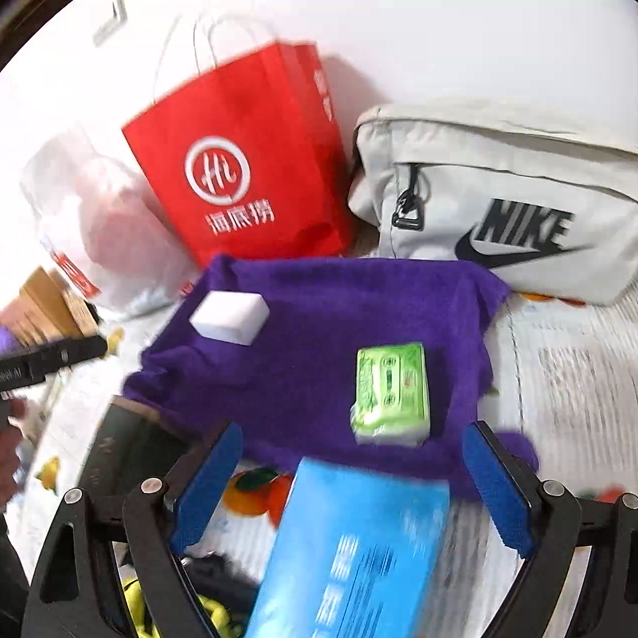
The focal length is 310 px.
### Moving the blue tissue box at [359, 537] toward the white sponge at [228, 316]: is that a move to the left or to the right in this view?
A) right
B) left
B)

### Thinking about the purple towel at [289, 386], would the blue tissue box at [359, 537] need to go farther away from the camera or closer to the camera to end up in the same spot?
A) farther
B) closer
A)

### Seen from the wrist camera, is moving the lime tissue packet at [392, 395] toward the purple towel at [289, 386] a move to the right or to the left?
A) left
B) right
A)

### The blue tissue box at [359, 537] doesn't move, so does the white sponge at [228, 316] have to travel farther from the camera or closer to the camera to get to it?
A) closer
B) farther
A)

